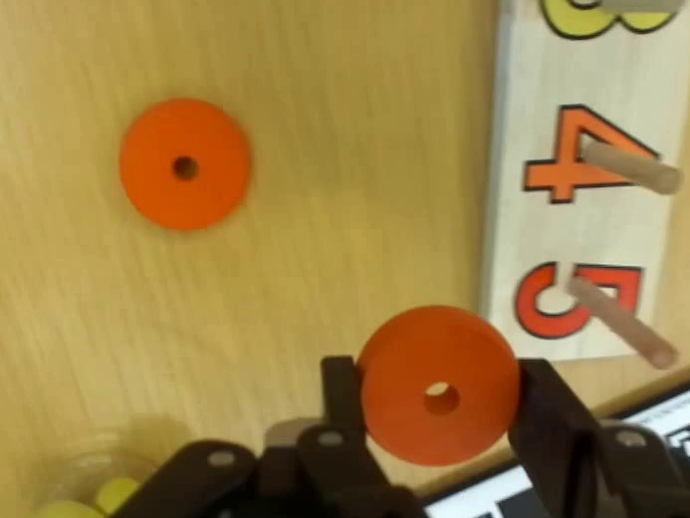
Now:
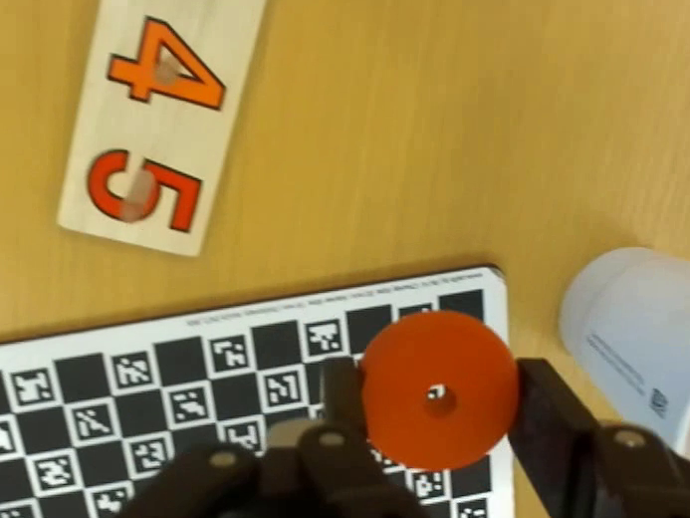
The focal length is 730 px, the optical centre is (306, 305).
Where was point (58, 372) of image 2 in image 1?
[503, 513]
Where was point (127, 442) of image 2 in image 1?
out of view
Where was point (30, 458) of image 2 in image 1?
out of view
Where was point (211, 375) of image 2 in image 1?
hidden
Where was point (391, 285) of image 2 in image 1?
out of view
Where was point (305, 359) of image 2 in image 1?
out of view
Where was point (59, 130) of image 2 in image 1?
[462, 259]
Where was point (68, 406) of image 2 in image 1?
out of view
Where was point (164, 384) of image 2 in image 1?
hidden
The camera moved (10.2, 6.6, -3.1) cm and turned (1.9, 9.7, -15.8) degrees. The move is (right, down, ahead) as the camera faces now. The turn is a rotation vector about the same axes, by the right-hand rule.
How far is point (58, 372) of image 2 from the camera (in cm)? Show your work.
In image 1: (503, 513)
Lens distortion: small
Without the rotation = (503, 513) rotated by (-1.9, -9.7, 15.8) degrees = (312, 563)
Disparity in x = 312 - 58 = 254 px
Pixels from centre = 312 - 306 = 6 px
Depth = (focal length * move right - pixels from centre * move ahead) / disparity = (730 * 10.2 - 6 * (-3.1)) / 254 = (7446 - (-18.6)) / 254 = 7464.6 / 254 = 29.4 cm
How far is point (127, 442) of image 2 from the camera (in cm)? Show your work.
In image 1: out of view, so can't triangulate
Estimated depth ≈ 30.8 cm
